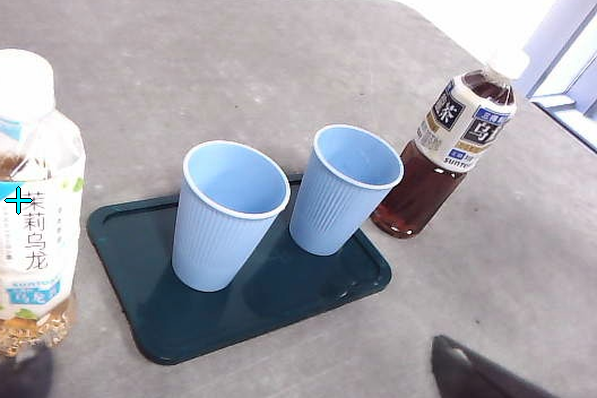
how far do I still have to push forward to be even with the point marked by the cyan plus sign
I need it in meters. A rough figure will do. 0.14
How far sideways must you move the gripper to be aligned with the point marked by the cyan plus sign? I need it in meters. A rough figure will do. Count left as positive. 0.11
